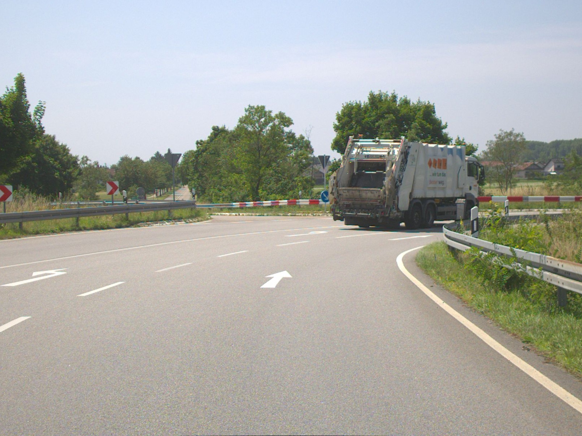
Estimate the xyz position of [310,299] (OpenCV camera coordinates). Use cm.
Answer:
(27, 115, 1769)

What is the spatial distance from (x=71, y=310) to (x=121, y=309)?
67 cm

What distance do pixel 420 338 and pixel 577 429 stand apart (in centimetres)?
493

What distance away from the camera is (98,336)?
13.0 meters

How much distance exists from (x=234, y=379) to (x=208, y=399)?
3.47 ft

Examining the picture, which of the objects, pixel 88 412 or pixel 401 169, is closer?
pixel 88 412

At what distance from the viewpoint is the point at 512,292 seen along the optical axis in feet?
59.6

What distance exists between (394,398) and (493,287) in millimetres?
9493

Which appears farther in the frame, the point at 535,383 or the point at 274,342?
the point at 274,342

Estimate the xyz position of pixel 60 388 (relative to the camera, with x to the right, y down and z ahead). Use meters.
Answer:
(-1.78, 1.31, 9.59)

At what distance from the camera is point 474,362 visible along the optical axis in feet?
37.4

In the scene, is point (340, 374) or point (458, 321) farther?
point (458, 321)

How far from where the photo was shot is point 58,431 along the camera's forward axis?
8038 millimetres

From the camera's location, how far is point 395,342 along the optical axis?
12.8 metres

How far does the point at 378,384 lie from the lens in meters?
10.0

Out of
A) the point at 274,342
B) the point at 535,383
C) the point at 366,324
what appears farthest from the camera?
the point at 366,324

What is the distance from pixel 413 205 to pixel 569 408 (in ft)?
129

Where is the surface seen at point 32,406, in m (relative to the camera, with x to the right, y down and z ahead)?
(-1.86, 1.34, 8.93)

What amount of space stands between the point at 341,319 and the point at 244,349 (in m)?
3.05

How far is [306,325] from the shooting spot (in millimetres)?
14286

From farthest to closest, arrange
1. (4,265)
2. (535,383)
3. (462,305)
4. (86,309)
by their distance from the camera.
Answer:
(4,265) > (462,305) > (86,309) > (535,383)

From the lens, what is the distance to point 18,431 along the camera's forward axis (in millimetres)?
7904

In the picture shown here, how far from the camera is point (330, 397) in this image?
30.6 feet
